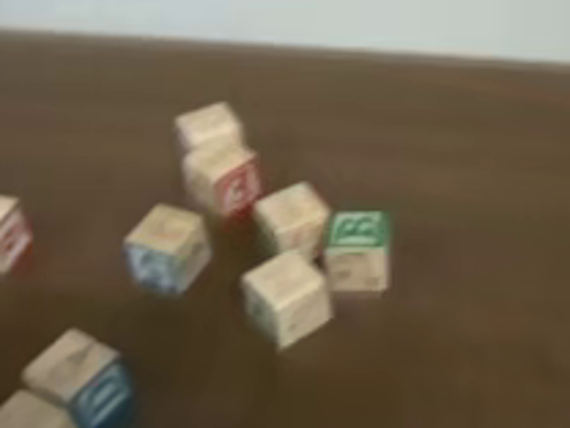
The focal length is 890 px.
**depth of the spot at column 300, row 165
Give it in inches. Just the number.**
21.6

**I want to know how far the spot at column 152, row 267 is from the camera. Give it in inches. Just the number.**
18.7

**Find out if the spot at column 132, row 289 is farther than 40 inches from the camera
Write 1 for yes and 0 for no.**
0

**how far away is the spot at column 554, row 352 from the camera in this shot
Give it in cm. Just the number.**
41.7

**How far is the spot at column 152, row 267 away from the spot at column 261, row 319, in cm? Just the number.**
6.9

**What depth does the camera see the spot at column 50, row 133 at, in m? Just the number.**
0.609

